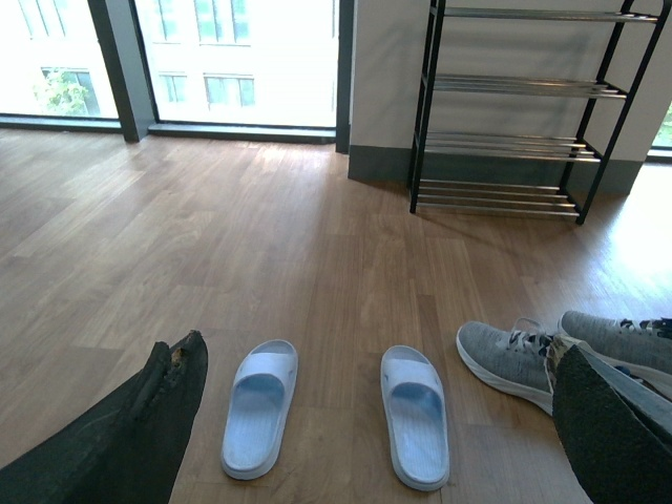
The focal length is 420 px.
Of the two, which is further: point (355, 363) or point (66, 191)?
point (66, 191)

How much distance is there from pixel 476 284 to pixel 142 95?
1.669 metres

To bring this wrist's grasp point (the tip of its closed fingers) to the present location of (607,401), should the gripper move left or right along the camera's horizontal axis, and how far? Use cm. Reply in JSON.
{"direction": "right", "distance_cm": 4.3}

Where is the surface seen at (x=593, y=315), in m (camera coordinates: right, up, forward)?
(0.521, -0.116, 0.838)

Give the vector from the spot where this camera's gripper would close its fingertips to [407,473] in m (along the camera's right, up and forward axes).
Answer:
(0.088, -0.265, 0.453)

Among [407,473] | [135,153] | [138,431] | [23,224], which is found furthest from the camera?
[135,153]

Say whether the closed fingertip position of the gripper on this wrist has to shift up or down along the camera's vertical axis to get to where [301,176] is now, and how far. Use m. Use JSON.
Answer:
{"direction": "up", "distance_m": 0.301}

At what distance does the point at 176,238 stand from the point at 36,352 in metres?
0.426

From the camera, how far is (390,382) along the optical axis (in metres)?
0.660

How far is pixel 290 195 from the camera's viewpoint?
4.333 ft

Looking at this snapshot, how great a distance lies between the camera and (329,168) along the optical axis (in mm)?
1519

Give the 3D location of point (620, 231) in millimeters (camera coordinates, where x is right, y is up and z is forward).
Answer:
(771, 72, 1124)

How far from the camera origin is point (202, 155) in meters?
1.649

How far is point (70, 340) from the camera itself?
77.6 centimetres

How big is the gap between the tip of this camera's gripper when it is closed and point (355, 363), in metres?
0.658

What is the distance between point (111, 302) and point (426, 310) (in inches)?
25.62

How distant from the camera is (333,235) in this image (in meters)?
1.103

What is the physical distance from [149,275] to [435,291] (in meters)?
0.640

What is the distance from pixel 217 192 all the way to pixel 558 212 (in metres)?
1.026

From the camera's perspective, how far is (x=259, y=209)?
1.242 meters

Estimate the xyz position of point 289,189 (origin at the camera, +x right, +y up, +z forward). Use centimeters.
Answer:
(-15.0, 22.2, 136.1)

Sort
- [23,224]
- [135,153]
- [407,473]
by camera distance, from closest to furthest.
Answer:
[407,473], [23,224], [135,153]

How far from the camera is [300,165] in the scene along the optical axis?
1552 millimetres

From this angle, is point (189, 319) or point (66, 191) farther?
point (66, 191)

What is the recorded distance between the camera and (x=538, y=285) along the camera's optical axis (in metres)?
0.920

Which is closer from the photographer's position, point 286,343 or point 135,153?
point 286,343

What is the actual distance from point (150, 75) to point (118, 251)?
1.206m
